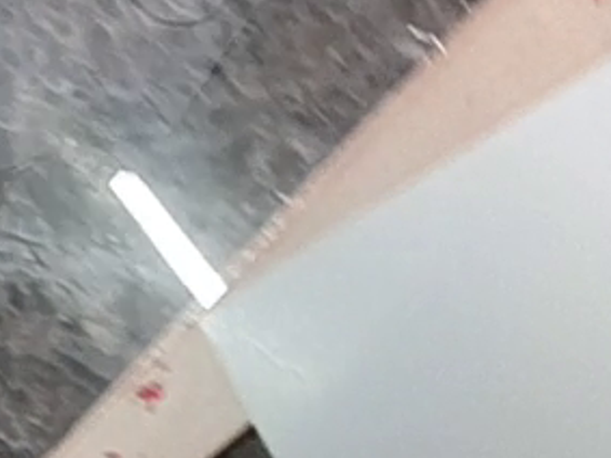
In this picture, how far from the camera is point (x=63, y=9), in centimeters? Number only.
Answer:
12.1
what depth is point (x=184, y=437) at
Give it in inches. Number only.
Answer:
3.8
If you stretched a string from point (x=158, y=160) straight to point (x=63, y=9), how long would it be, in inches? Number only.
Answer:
1.3
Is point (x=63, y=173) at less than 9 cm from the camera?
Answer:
no
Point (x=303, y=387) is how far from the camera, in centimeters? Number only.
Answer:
8.9
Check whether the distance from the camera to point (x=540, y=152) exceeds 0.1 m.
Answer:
no
